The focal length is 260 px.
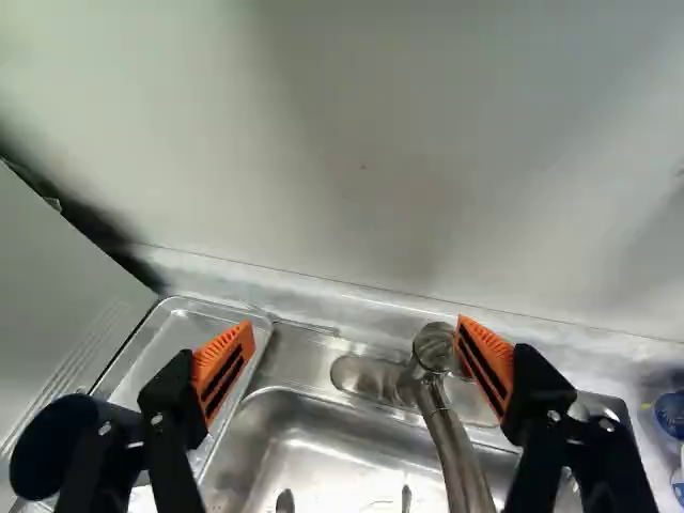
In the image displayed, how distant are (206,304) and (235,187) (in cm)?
28.0

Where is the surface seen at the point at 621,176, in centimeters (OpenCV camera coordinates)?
(20.9, -6.9, 19.2)

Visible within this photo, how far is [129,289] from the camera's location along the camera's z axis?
42.1cm

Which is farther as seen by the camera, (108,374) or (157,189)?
(108,374)

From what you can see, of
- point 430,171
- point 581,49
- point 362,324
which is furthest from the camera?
point 362,324

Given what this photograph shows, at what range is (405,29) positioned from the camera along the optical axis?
0.513ft

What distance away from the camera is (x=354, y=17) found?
15.8 cm

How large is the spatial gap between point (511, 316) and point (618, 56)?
0.303m

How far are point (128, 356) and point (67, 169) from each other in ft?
0.986

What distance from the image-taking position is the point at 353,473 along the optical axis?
0.495 meters

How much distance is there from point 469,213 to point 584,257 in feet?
0.427

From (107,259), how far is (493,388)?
51.0 centimetres

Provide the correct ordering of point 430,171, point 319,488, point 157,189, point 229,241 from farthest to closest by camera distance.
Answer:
point 319,488, point 229,241, point 157,189, point 430,171

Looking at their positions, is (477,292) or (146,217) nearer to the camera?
(477,292)

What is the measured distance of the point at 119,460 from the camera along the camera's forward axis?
0.099 m

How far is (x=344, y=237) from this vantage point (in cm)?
32.3

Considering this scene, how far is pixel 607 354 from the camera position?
1.103ft

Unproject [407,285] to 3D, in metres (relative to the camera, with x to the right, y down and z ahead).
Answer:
(0.081, 0.028, 0.372)

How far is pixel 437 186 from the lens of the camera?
23.6 cm

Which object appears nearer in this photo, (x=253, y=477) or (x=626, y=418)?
(x=626, y=418)

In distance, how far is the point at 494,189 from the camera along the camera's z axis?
22.6cm

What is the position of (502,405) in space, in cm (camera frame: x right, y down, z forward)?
(7.3, 6.7, 12.3)

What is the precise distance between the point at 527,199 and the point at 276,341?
1.351 feet
